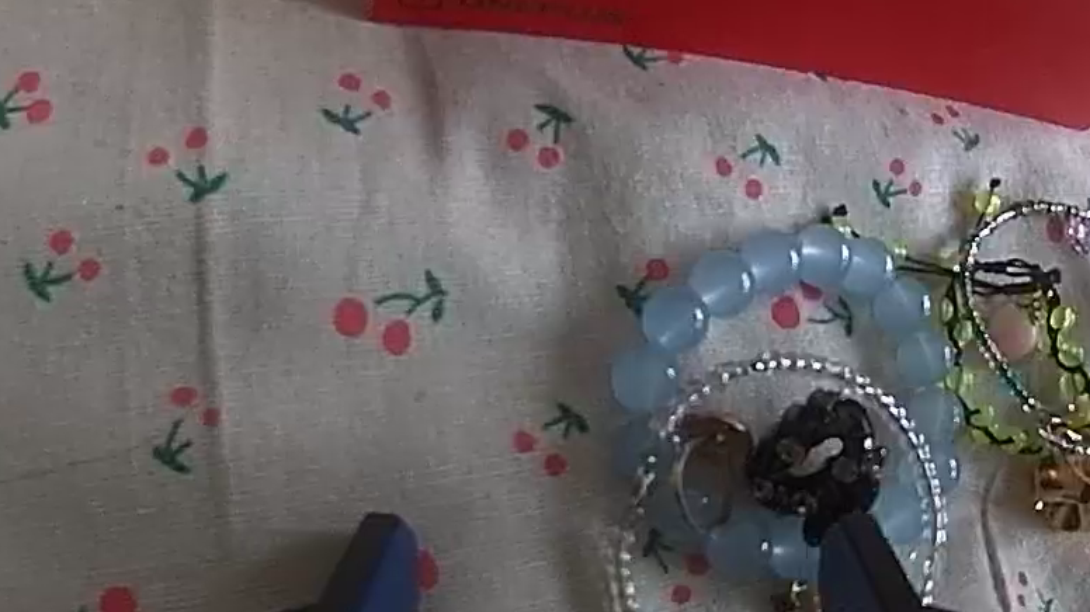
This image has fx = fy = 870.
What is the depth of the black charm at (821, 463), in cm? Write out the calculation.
Real size ≈ 2.2 cm
Edge pixels: (780, 511), (867, 412)
Size in the image = sqrt((867 - 780)^2 + (511 - 412)^2) = 132 px
Distance from the camera = focal length * real size / size in the image = 870 * 2.2 / 132 = 14.5 cm
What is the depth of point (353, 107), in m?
0.137
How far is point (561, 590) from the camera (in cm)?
13.1
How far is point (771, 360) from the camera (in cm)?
15.2
